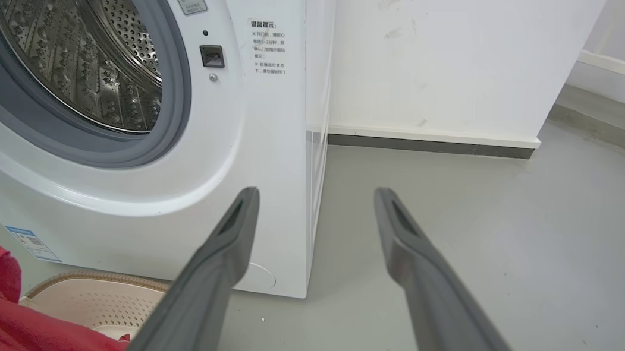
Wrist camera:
Operator: distance from camera to the surface at column 222, row 177?
Robot: 378 millimeters
Operator: distance from camera to the surface at column 484, row 113?
Robot: 875 millimeters
Operator: distance from camera to the surface at column 100, row 185?
Robot: 449 millimeters
